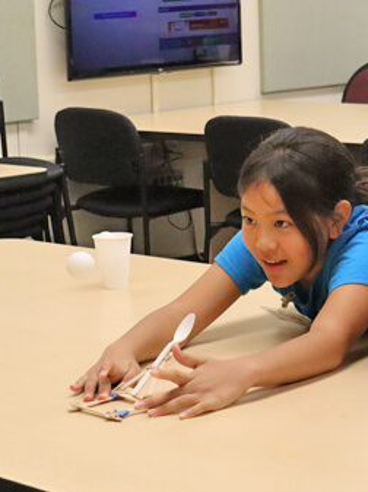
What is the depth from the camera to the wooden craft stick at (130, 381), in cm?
164.2
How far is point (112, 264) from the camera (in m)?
2.205
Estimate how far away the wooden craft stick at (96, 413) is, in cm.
153.5
